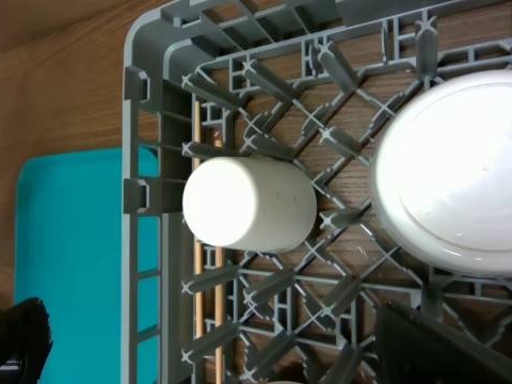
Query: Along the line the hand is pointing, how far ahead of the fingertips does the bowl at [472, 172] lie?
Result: 8.6 centimetres
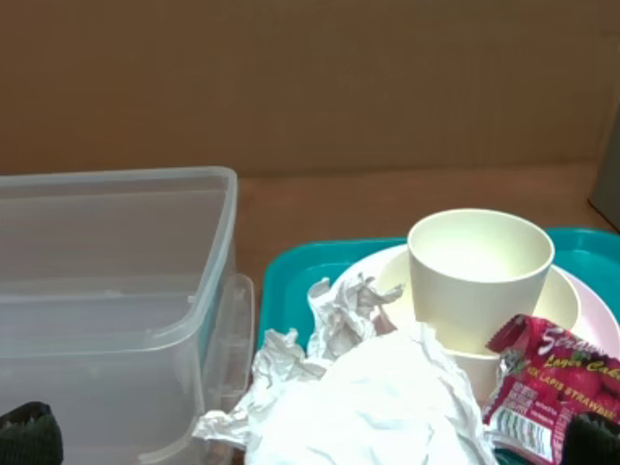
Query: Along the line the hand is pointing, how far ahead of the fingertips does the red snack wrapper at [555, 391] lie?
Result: 13.1 centimetres
